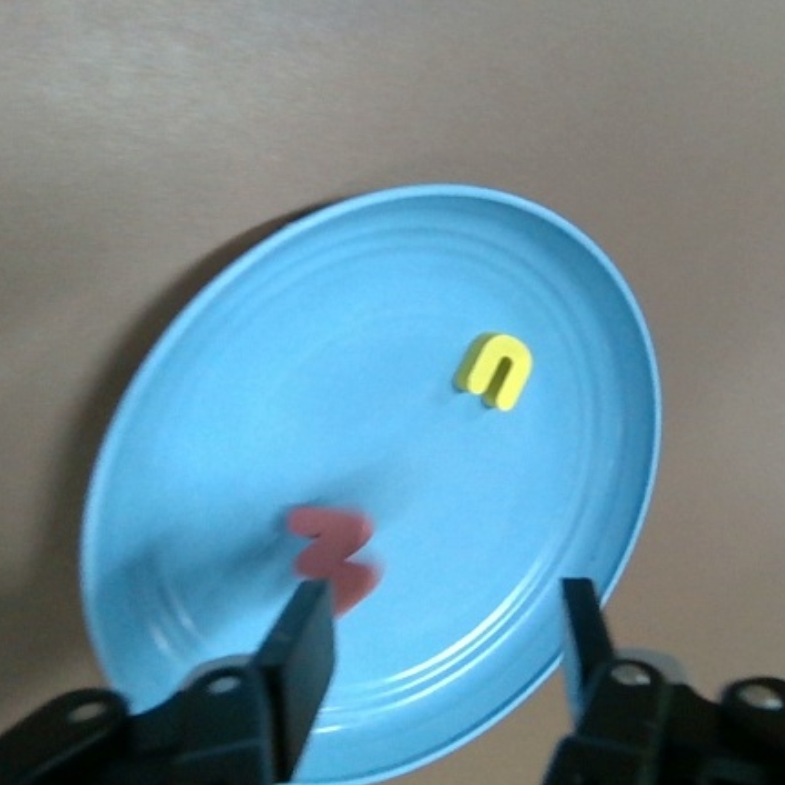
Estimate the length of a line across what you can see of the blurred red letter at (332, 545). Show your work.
Actual size ≈ 3.5 cm
Endpoints: (326, 507), (343, 613)
Size in the image = √((343 - 326)² + (613 - 507)²) = 107 px
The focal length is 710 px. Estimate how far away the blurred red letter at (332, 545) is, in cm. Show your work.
Distance from the camera = focal length · actual size / size in the image = 710 · 3.5 / 107 = 23.2 cm
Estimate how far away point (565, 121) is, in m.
0.24
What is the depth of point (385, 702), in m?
0.25
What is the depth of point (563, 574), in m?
0.28
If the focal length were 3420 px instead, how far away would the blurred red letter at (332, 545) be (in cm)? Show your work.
Distance from the camera = focal length · actual size / size in the image = 3420 · 3.5 / 107 = 111.9 cm
